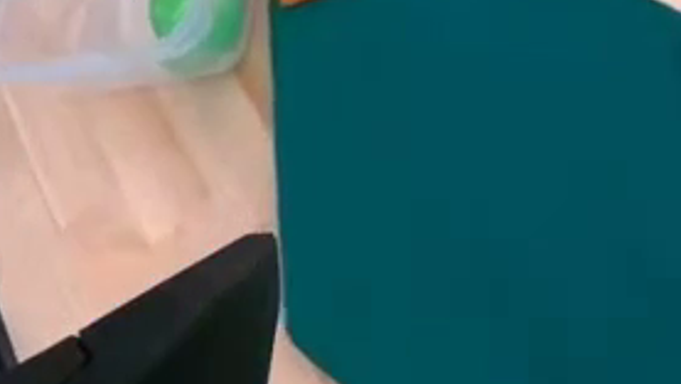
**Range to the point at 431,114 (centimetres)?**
approx. 39.0 centimetres

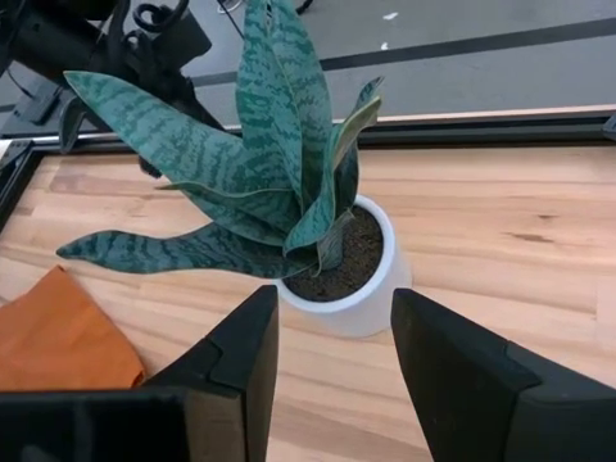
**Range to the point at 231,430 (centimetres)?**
approx. 5.2 centimetres

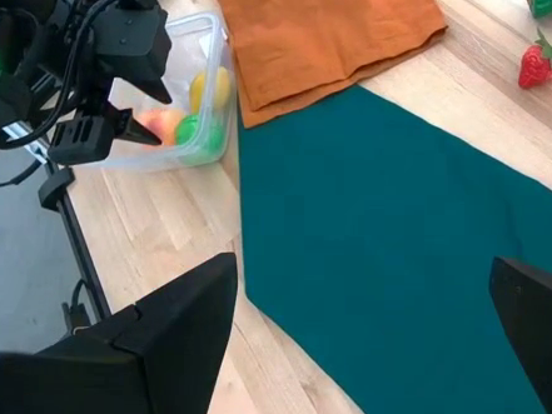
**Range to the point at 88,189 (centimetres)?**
approx. 55.2 centimetres

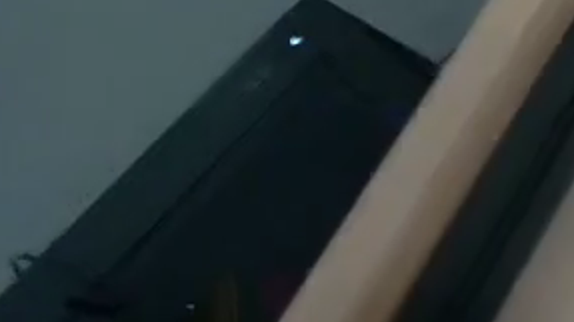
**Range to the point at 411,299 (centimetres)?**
approx. 13.8 centimetres

